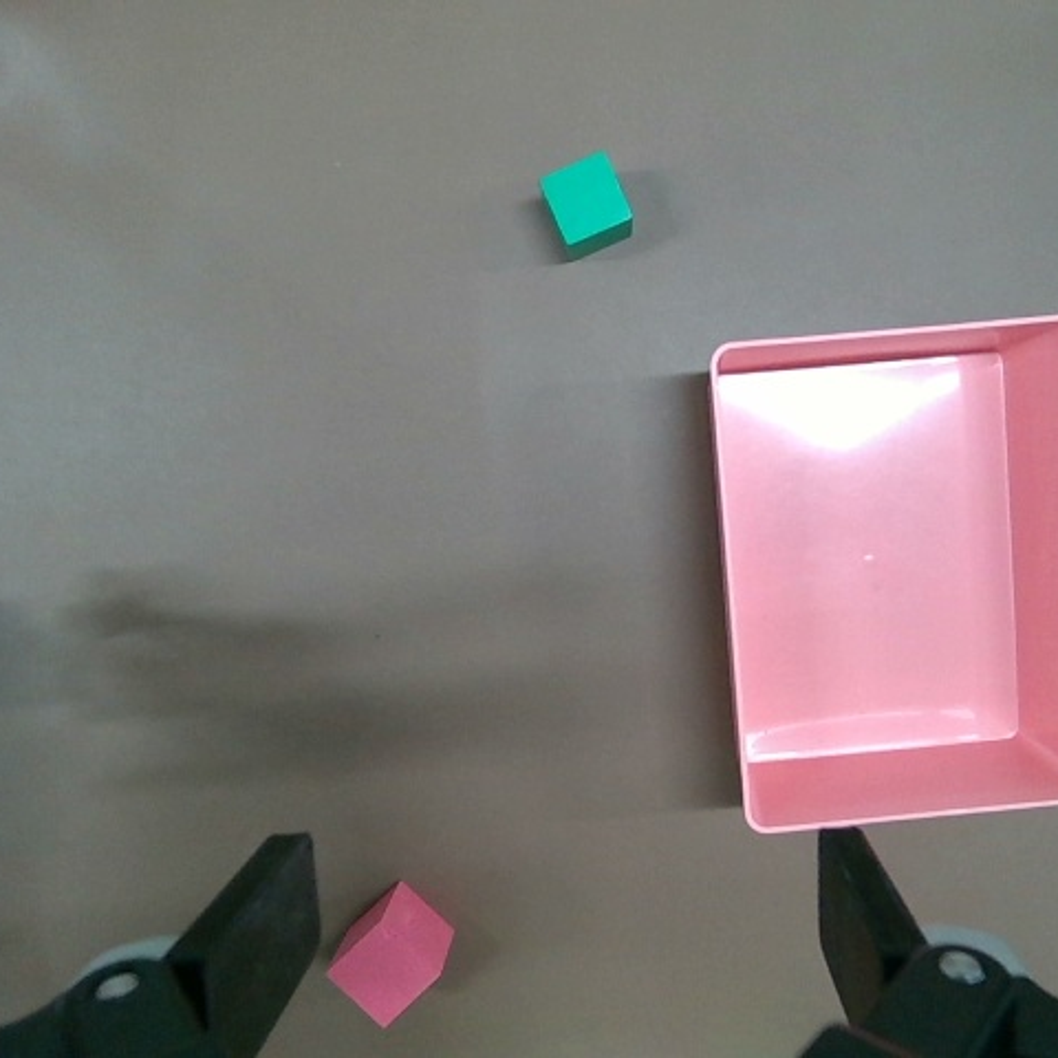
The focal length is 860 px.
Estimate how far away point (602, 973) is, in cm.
67.8
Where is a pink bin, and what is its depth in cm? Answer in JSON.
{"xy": [907, 472], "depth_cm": 64.0}
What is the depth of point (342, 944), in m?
0.640
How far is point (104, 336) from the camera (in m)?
0.621
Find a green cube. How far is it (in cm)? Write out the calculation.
Position in the image: (583, 192)
Opposite edges: (571, 163), (604, 245)
Size in the image = √((604 - 571)² + (245 - 163)²) = 88 px
True size ≈ 5.7 cm
Depth = focal length × true size / size in the image = 860 × 5.7 / 88 = 55.7 cm
